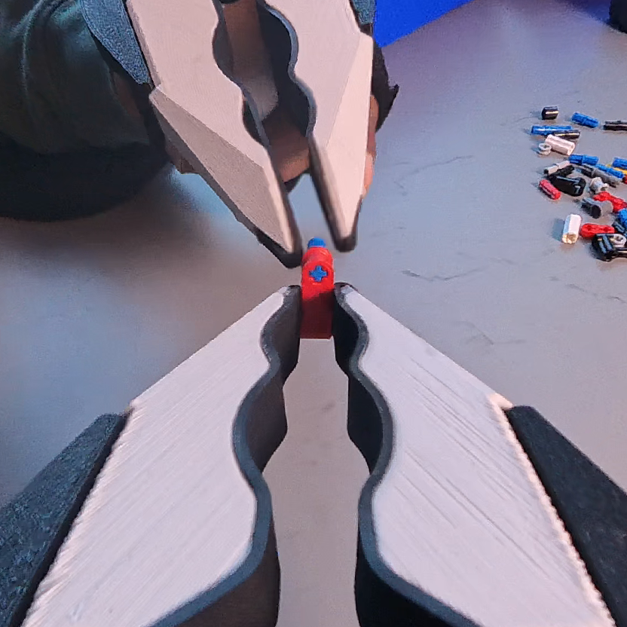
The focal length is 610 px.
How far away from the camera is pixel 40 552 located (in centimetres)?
7.2

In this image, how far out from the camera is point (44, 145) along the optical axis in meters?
0.340

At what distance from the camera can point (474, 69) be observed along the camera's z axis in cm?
46.0

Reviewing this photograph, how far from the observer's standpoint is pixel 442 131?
394mm

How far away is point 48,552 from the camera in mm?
72

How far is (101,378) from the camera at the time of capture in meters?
0.252

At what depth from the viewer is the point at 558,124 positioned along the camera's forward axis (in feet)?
1.285

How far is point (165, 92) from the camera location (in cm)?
17.4
